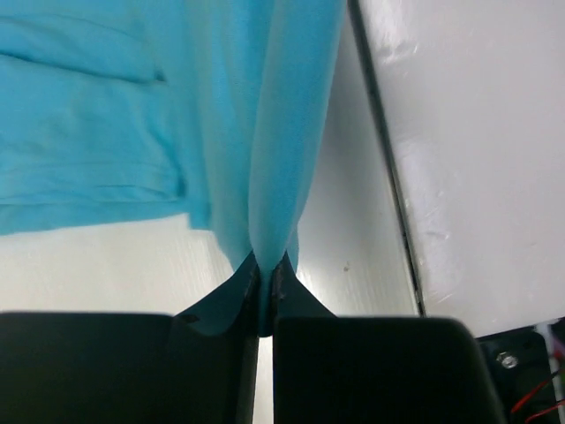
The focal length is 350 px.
the spot at pixel (428, 154) depth: 26.2 cm
the spot at pixel (85, 179) depth from viewpoint: 27.1 cm
farther from lens, the spot at pixel (267, 183) or the spot at pixel (64, 179): The spot at pixel (64, 179)
the spot at pixel (489, 165) range from camera: 26.0 cm
depth to the spot at pixel (60, 230): 29.0 cm
depth of the spot at pixel (69, 45): 26.6 cm
